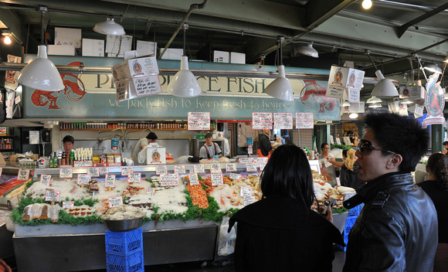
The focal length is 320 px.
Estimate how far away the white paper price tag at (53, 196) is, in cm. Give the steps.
Edges: (45, 195), (60, 195)
Real size ≈ 19.4 cm
Size in pixels = 60 − 45 = 15 px
Depth = focal length × real size ÷ size in pixels = 320 × 19.4 ÷ 15 = 413.9 cm
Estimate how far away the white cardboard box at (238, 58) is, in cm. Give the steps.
Edges: (230, 57), (245, 57)
Real size ≈ 33.1 cm
Size in pixels = 245 − 230 = 15 px
Depth = focal length × real size ÷ size in pixels = 320 × 33.1 ÷ 15 = 706.1 cm
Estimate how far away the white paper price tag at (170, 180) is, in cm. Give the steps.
Edges: (159, 180), (179, 179)
Real size ≈ 28.3 cm
Size in pixels = √((179 − 159)² + (180 − 179)²) = 20 px
Depth = focal length × real size ÷ size in pixels = 320 × 28.3 ÷ 20 = 452.8 cm
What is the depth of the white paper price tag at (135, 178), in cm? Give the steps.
Edges: (127, 177), (141, 177)
Real size ≈ 19.4 cm
Size in pixels = 141 − 127 = 14 px
Depth = focal length × real size ÷ size in pixels = 320 × 19.4 ÷ 14 = 443.4 cm
